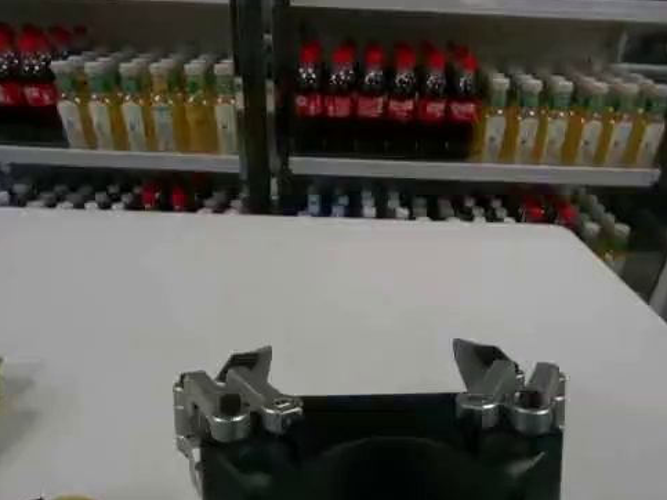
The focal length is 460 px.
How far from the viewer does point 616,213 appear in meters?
1.23

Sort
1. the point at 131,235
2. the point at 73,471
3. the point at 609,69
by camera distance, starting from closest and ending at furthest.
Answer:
the point at 73,471 → the point at 131,235 → the point at 609,69

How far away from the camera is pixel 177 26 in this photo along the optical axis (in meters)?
1.27

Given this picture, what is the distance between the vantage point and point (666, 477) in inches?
10.73

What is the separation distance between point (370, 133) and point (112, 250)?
2.339ft

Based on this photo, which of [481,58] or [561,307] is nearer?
[561,307]

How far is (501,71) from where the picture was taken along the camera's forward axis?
1287 millimetres

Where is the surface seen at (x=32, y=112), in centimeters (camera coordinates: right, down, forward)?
(-70.4, -32.1, 110.1)

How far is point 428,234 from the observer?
586 millimetres

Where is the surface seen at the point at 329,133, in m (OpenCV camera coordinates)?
(-0.009, -0.277, 1.097)

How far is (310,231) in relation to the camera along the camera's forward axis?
587 millimetres

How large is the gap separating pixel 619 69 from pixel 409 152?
62.3 centimetres

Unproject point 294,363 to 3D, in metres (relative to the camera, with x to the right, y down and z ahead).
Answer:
(-0.030, 0.090, 0.363)

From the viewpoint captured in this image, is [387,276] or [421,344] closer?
[421,344]

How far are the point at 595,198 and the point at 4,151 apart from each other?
1.54m

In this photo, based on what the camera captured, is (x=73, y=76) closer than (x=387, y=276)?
No

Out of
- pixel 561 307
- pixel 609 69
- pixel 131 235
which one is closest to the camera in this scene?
pixel 561 307

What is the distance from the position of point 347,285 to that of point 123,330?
0.21 m

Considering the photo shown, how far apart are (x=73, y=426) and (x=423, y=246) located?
0.39 m

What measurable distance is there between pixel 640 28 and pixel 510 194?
0.58m

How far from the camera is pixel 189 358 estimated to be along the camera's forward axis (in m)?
0.37

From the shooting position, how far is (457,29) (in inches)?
49.02

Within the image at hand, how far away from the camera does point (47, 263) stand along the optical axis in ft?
1.64
